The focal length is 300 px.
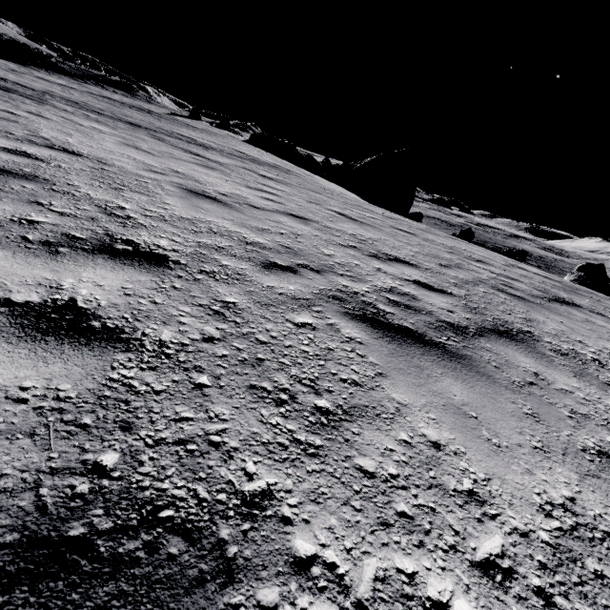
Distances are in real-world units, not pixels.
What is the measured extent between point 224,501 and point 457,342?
258 cm

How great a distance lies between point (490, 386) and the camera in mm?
2357

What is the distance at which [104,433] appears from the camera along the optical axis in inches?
44.7

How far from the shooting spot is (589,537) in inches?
54.7

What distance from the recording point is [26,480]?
36.8 inches

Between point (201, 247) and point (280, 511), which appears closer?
point (280, 511)

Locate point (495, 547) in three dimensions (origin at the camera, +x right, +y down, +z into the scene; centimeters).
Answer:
(75, 96, 121)

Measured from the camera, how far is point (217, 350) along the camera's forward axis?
1.75m

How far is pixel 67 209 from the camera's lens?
2.88 meters

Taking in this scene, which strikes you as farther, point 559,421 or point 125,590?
point 559,421

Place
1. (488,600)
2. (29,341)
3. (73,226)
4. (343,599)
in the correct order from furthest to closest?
(73,226), (29,341), (488,600), (343,599)

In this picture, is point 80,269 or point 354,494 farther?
point 80,269

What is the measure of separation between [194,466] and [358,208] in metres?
10.8

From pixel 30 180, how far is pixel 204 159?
24.1 feet

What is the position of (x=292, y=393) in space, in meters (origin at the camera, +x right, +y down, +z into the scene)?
(-0.07, 0.47, 1.62)

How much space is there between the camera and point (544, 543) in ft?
4.23

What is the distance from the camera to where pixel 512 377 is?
261 centimetres

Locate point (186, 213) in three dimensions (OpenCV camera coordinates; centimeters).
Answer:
(-153, -117, 394)

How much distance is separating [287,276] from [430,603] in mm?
2507

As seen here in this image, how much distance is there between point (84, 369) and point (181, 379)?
41 cm

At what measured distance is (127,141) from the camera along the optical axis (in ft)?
26.8

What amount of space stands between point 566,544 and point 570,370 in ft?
8.09

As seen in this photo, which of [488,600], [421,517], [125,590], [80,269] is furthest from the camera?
[80,269]
